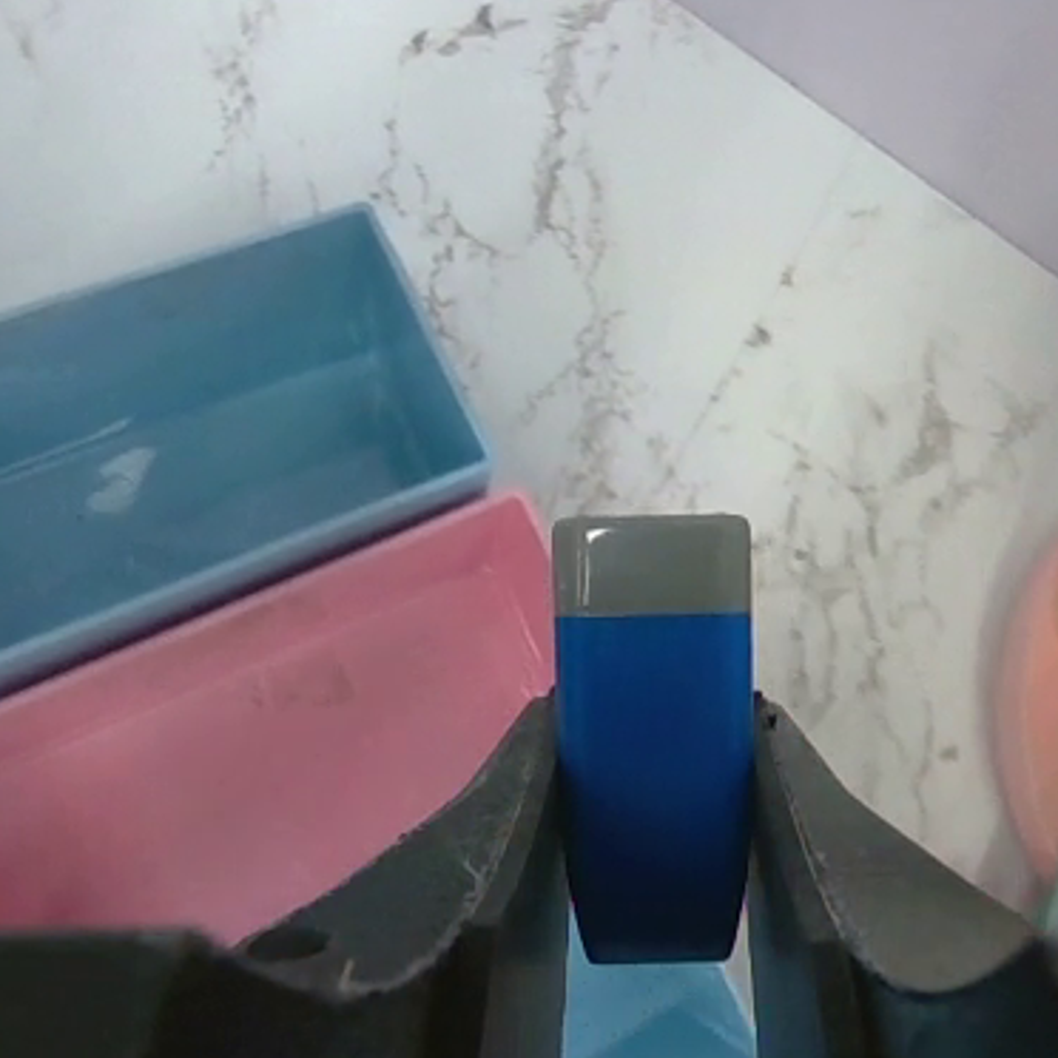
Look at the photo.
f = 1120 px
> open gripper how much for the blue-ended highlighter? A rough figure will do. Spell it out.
twenty-two millimetres
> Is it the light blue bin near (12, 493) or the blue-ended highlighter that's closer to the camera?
the blue-ended highlighter
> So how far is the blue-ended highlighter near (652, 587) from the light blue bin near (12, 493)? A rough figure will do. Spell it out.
two hundred forty-five millimetres
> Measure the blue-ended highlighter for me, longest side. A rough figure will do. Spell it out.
fifty-one millimetres
